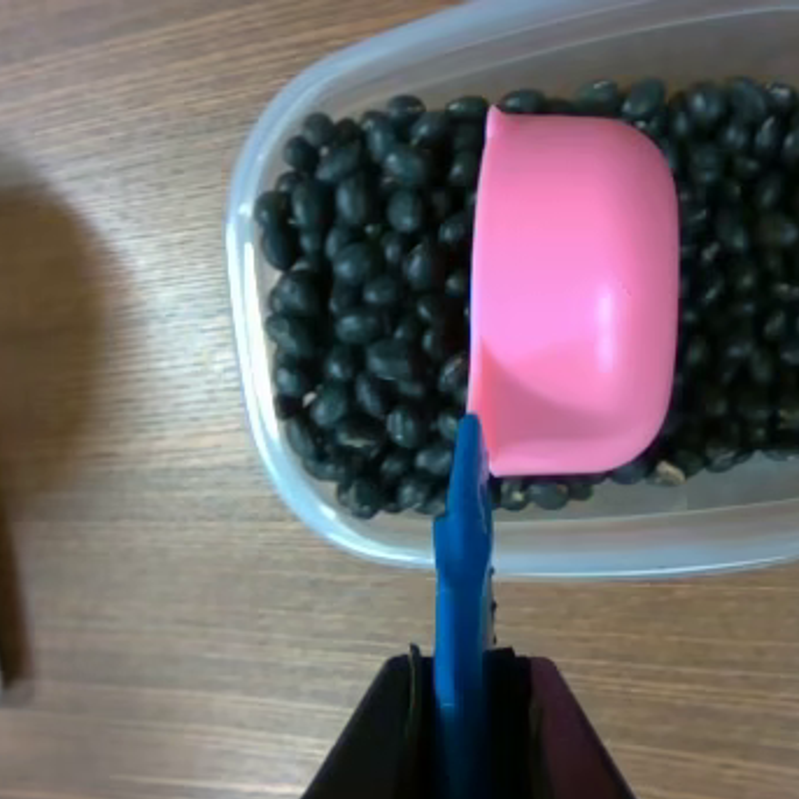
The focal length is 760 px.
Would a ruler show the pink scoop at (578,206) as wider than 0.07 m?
no
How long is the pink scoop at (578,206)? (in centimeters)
approx. 6.4 cm
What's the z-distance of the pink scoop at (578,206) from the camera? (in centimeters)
approx. 13.0 cm
